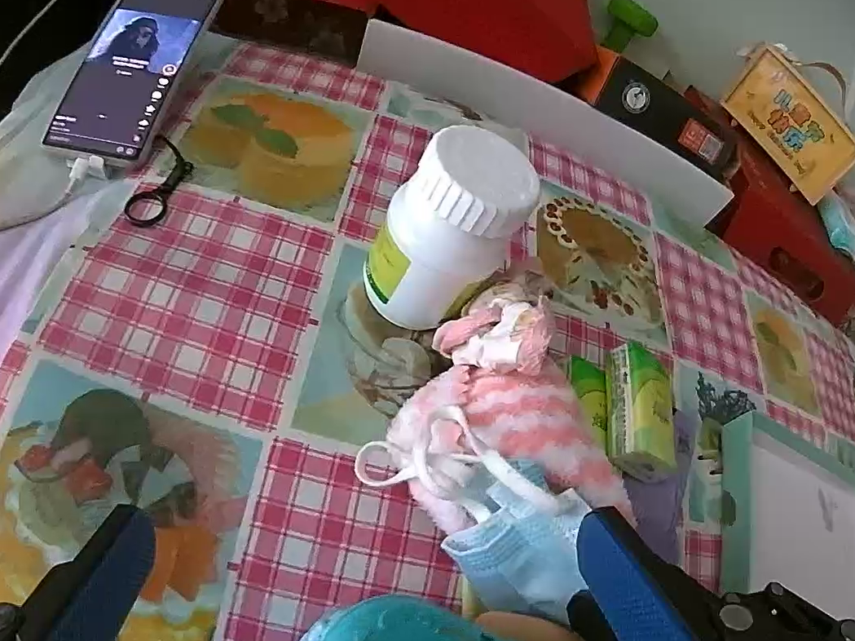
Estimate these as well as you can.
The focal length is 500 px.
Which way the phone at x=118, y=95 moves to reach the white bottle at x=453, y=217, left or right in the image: right.
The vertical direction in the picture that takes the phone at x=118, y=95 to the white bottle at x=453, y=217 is down.
